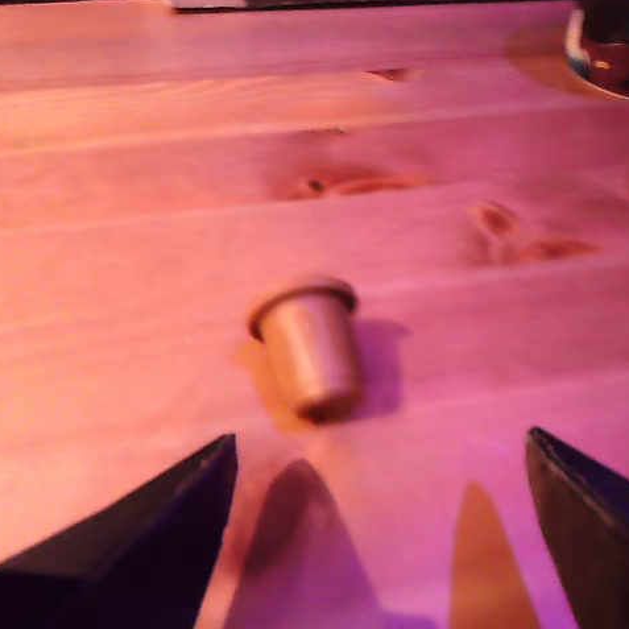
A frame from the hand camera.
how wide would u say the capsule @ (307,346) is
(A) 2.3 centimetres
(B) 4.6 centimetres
A

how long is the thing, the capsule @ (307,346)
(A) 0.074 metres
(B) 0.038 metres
B

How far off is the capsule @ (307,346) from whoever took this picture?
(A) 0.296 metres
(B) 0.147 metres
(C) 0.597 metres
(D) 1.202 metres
B

